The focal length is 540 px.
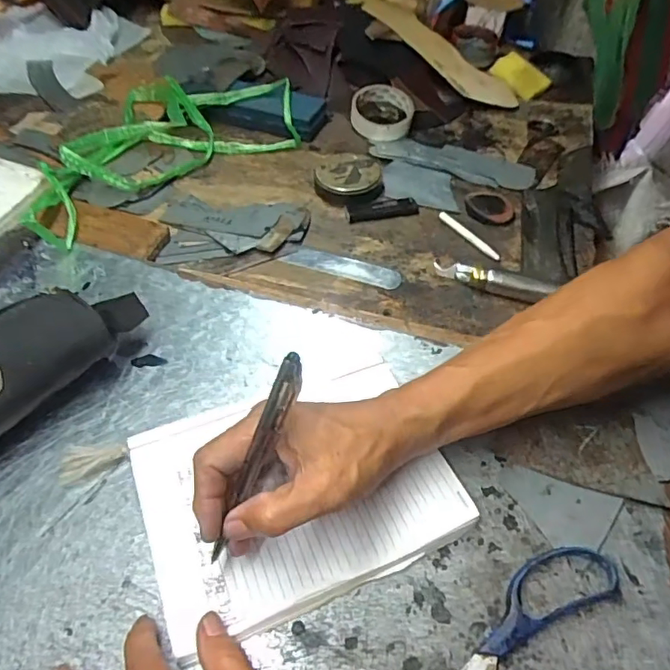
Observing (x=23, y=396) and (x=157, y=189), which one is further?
(x=157, y=189)

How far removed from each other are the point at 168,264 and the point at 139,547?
0.979 ft

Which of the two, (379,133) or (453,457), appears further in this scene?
(379,133)

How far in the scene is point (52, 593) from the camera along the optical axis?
1.062 ft

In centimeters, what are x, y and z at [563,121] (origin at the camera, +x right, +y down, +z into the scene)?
(33.2, -31.0, 77.8)

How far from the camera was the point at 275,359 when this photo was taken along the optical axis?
0.44m

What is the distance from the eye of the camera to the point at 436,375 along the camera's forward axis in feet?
1.10

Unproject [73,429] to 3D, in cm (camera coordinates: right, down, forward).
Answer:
(-19.5, 7.0, 39.8)

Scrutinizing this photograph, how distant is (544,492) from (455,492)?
0.06 meters

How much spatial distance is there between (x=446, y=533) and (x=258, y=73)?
0.75m

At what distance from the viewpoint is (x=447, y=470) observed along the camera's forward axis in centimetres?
35.9

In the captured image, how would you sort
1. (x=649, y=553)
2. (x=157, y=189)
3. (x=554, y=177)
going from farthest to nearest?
(x=554, y=177) > (x=157, y=189) > (x=649, y=553)

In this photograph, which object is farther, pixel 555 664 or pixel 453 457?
pixel 453 457

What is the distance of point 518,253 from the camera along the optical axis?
1.852 ft

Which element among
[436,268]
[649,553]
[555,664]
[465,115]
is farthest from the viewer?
[465,115]

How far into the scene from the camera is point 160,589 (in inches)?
12.76

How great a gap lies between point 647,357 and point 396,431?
0.17 m

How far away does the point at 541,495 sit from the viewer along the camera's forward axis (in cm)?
35.9

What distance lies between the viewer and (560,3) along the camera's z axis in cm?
98.3

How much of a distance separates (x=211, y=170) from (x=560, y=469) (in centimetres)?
50.7

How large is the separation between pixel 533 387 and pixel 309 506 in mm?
159

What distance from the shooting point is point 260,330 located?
0.46 m

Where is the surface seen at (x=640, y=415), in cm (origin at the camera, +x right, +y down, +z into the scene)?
(22.2, 5.8, 38.9)
